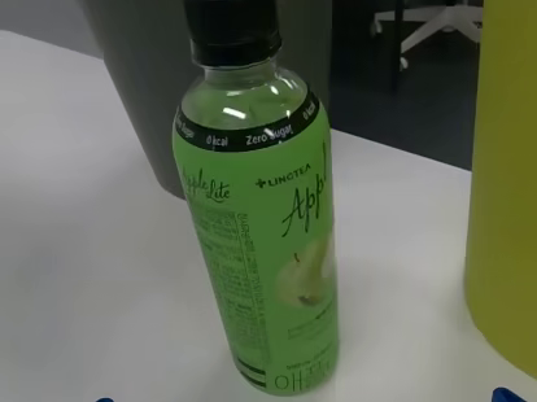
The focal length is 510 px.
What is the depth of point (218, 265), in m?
0.220
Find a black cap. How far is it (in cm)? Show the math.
Pixel: (221, 18)
Edges: (188, 26), (277, 13)
Apparent size = sqrt((277 - 188)**2 + (26 - 13)**2) = 90 px
Physical size ~ 2.9 cm
Distance from the camera = focal length * physical size / apparent size = 510 * 2.9 / 90 = 16.4 cm
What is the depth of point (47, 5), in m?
1.689
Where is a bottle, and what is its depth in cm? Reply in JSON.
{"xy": [253, 160], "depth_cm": 17.8}
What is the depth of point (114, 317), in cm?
34.1
